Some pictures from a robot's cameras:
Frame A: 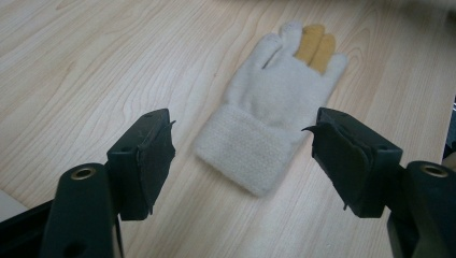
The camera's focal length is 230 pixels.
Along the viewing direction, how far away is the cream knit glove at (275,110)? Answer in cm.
I'd say 19.9 centimeters.
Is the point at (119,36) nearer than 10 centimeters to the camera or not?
no
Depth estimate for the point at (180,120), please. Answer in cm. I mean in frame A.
The camera is 21.3 centimeters from the point at (180,120).
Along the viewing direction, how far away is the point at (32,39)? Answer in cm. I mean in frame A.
It's roughly 22.8 centimeters from the lens.
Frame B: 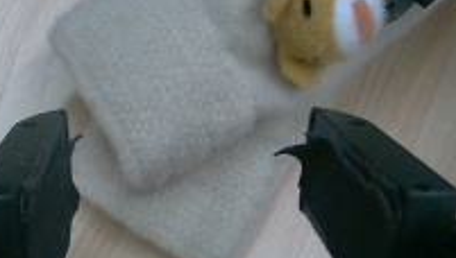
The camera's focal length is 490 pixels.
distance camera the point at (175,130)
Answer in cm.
It's 17.4 centimeters away.
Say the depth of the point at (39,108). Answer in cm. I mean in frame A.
20.2 centimeters or so.
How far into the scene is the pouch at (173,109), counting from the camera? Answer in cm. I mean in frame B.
About 17.3 centimeters.
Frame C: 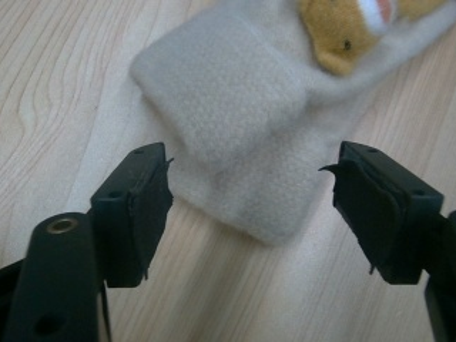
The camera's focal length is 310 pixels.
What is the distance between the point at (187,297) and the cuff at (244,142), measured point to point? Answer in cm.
~7.5 centimeters
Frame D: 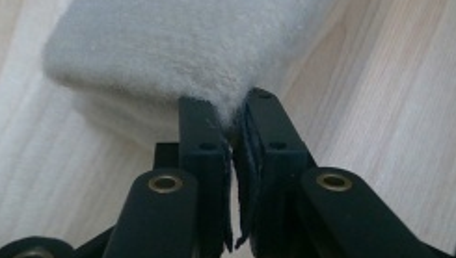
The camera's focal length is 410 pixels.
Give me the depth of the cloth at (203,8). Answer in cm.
It's about 13.2 centimeters away.
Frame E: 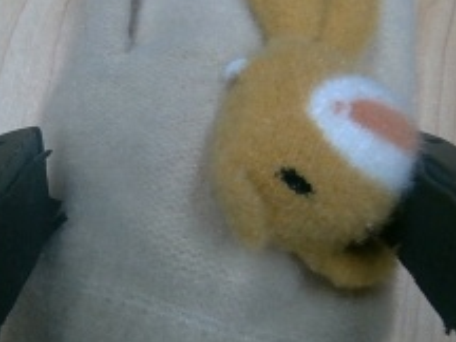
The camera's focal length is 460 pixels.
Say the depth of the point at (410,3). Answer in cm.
Around 12.6 centimeters.
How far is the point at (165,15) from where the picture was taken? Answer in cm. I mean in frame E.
About 9.5 centimeters from the camera.
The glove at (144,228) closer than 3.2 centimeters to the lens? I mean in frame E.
no
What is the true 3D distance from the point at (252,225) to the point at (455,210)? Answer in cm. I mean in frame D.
Straight line: 11.8 centimeters.
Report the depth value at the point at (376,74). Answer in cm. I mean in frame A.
26.0 centimeters from the camera.
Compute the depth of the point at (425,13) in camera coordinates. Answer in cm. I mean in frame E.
Somewhere near 15.4 centimeters.
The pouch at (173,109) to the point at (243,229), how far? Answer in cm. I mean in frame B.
It comes to 5.5 centimeters.
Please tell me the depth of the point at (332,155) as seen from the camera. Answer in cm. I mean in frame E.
Its depth is about 7.5 centimeters.
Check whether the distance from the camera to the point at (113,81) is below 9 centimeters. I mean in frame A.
no
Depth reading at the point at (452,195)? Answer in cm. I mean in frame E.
Depth: 7.7 centimeters.
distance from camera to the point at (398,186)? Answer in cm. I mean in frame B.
Maybe 8.2 centimeters.
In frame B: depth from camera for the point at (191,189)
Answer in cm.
It's roughly 18.8 centimeters from the lens.
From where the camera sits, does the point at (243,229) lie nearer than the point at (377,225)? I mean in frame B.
no
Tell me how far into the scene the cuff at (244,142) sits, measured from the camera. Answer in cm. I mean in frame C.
13.3 centimeters, roughly.
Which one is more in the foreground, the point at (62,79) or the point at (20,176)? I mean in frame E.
Looks like the point at (20,176).
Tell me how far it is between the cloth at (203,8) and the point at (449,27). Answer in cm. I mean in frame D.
~12.3 centimeters
